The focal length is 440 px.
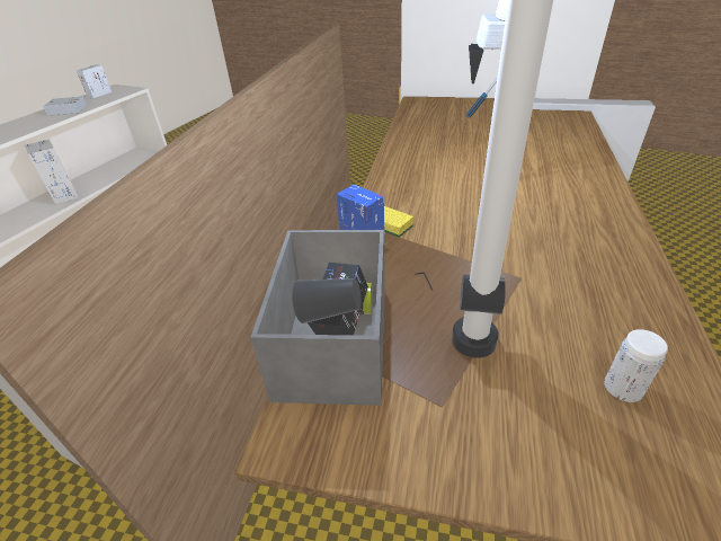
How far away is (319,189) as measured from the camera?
1938 mm

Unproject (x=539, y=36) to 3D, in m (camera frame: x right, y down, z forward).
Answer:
(0.210, -0.275, 0.517)

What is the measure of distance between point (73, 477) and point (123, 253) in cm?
129.2

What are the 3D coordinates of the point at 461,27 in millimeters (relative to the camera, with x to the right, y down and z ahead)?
(429, -1032, 1867)

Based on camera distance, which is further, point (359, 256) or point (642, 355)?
point (359, 256)

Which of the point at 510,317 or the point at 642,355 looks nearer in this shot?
the point at 642,355

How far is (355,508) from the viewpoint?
4.891 ft

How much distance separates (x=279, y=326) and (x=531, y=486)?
1.610ft

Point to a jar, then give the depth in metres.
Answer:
(635, 365), 0.700 metres

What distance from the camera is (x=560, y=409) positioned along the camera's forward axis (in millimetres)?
751

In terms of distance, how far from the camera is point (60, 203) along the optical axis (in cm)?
135.5

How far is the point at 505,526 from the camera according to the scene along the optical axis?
2.010ft

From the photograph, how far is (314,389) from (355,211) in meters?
0.443

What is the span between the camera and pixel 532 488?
2.137 feet

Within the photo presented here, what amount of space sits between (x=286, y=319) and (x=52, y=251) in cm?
40.4

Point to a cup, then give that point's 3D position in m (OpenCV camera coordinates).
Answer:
(325, 298), at (-0.060, 0.047, 0.746)

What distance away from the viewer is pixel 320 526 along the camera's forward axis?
4.763 ft

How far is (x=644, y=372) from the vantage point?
70.0 centimetres

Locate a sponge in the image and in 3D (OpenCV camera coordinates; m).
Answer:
(397, 222), at (0.098, -0.128, 1.171)

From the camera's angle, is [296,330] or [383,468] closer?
[383,468]
